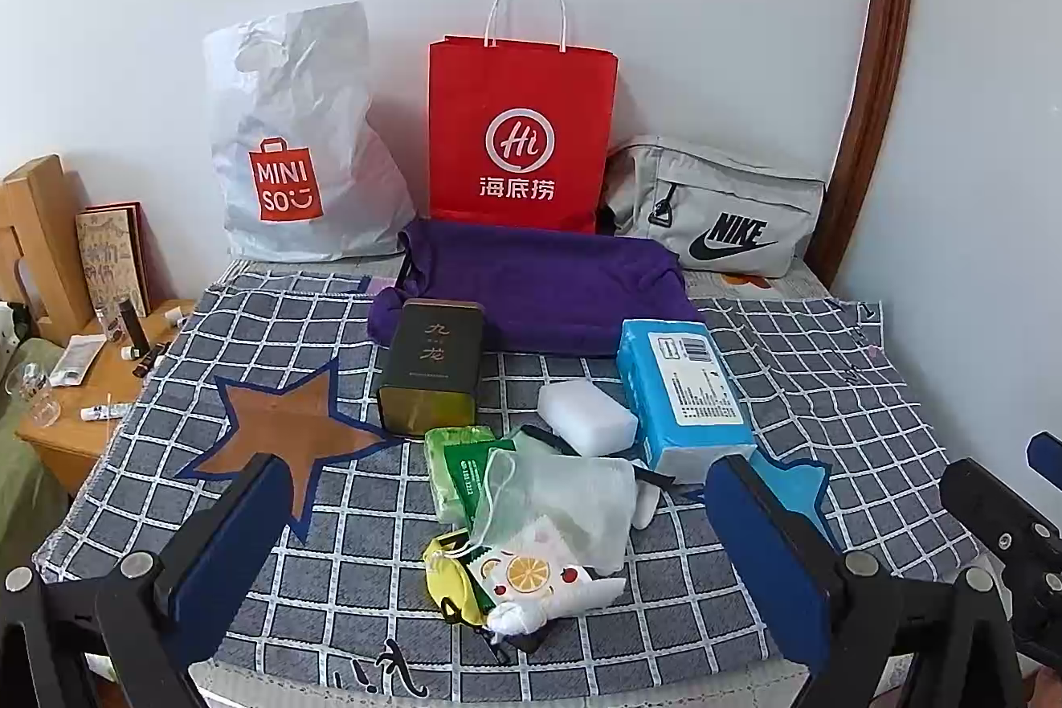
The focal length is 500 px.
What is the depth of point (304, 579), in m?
0.29
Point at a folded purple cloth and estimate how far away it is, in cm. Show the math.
Position in the image: (549, 282)
Edge pixels: (396, 282), (689, 299)
Apparent span = √((689 - 396)² + (299 - 282)²) = 293 px
Actual span ≈ 34.4 cm
Distance from the camera = focal length × actual span / apparent span = 500 × 34.4 / 293 = 58.7 cm
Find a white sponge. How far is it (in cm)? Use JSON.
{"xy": [586, 419], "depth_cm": 38.5}
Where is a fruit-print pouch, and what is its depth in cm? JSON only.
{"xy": [533, 579], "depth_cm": 29.0}
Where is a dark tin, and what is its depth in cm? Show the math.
Position in the image: (433, 366)
Edge pixels: (383, 365), (479, 373)
Apparent span = √((479 - 383)² + (373 - 365)²) = 96 px
Actual span ≈ 7.9 cm
Distance from the camera = focal length × actual span / apparent span = 500 × 7.9 / 96 = 41.1 cm
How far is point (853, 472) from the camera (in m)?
0.39
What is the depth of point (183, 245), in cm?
76.7
